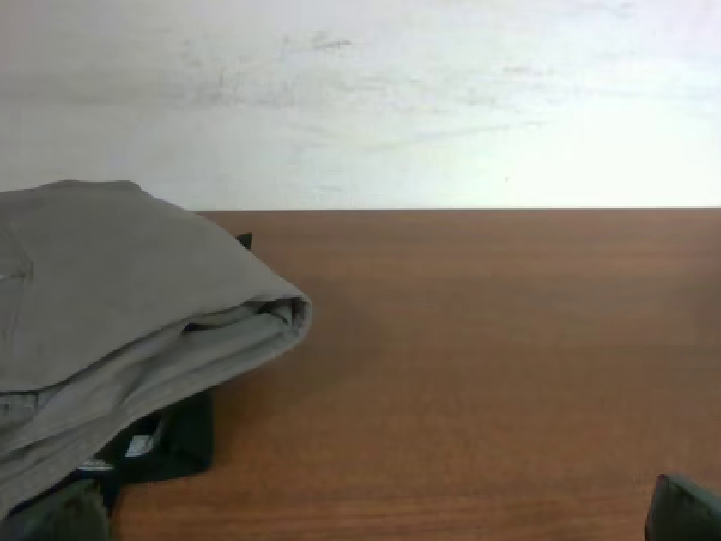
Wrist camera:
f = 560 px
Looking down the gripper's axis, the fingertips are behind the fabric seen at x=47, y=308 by 8.0 in.
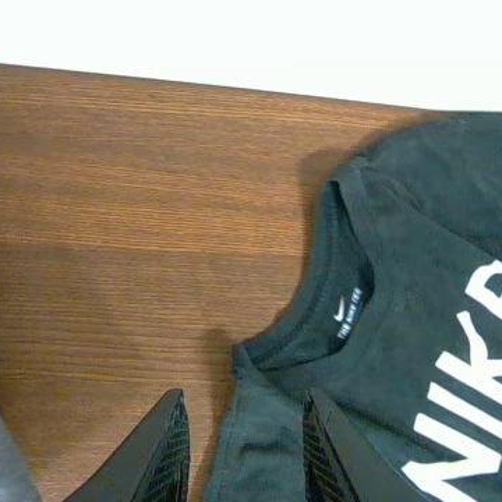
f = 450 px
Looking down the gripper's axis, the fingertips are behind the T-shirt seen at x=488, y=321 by 10.3 in.
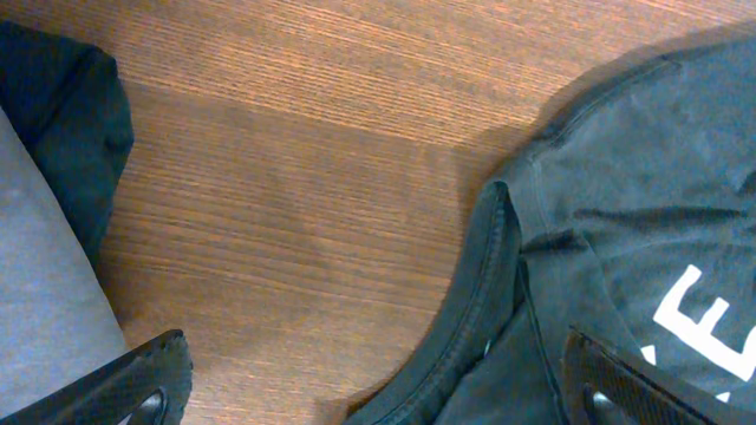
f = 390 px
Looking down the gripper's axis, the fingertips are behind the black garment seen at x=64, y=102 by 4.0 in.
